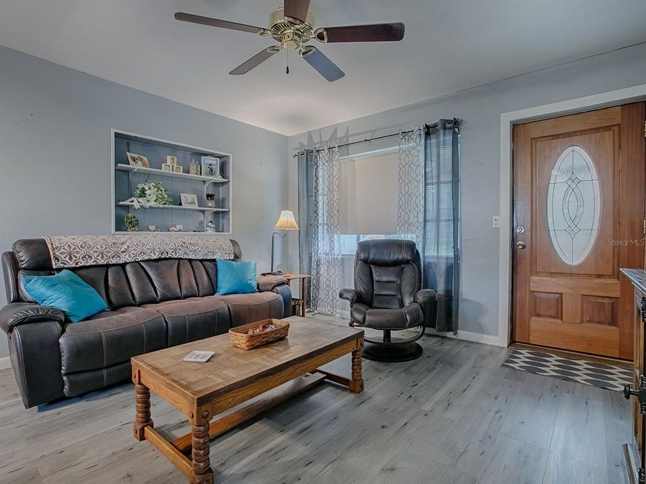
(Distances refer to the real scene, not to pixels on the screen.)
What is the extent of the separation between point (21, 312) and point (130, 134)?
2.05 metres

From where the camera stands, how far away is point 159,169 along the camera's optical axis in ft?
12.2

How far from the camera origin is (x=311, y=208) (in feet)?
15.4

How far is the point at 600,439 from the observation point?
5.75 feet

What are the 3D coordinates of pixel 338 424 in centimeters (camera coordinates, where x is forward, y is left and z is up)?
(188, -9, -104)

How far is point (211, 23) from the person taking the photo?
74.2 inches

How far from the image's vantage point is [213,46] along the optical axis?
2666 millimetres

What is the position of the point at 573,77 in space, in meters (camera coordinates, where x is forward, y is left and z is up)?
(2.90, -2.19, 1.44)

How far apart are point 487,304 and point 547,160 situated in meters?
1.48

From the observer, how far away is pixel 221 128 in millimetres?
4254

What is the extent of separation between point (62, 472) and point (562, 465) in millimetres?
2306

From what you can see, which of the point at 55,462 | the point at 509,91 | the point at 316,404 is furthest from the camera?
the point at 509,91

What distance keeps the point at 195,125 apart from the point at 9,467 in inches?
136

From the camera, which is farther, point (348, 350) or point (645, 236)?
point (645, 236)

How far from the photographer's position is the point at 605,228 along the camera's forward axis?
9.42 feet

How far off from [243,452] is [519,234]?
10.1ft

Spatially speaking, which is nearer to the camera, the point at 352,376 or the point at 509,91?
the point at 352,376

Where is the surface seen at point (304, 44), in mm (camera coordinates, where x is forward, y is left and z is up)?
(2172, 121, 1291)

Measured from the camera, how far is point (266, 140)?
4828 millimetres

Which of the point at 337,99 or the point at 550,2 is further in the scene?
the point at 337,99

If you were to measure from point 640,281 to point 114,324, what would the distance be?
2.85 meters

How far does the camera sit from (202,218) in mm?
4227

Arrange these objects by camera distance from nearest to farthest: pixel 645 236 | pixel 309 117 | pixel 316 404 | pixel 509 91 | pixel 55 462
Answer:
pixel 55 462 < pixel 316 404 < pixel 645 236 < pixel 509 91 < pixel 309 117
